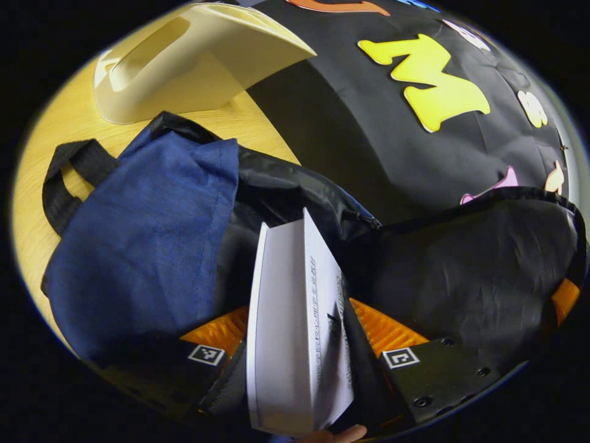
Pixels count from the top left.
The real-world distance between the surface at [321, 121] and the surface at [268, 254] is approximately 0.421 meters.
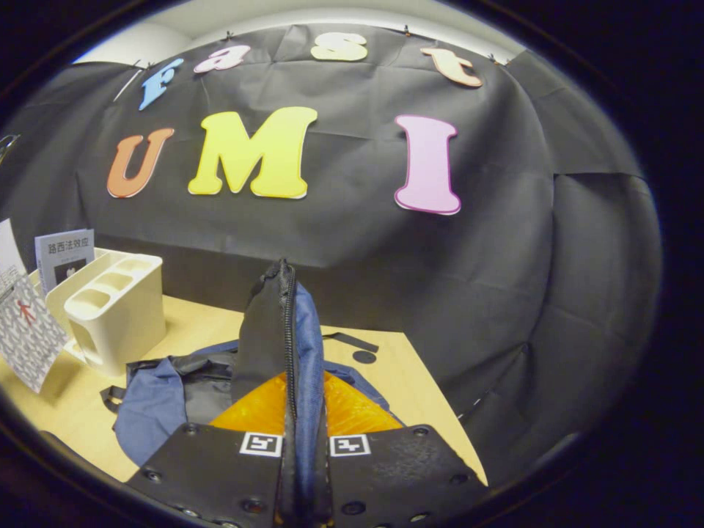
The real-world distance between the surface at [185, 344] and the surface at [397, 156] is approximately 0.663 meters.
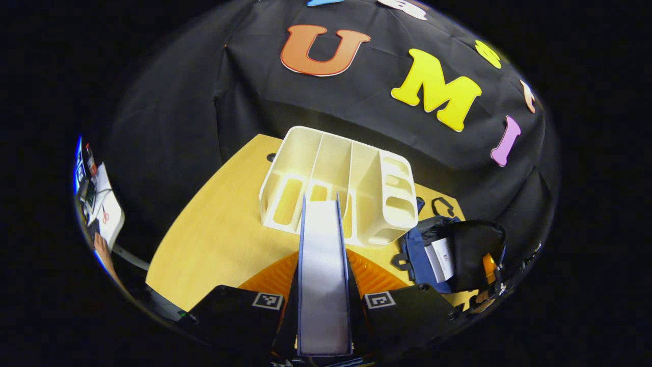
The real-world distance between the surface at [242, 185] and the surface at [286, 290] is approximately 0.423 meters.
